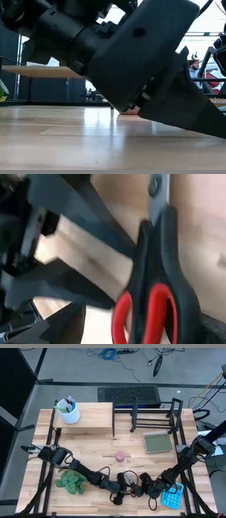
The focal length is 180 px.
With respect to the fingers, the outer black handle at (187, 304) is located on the right.
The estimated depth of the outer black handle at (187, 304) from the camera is 6.9 centimetres.
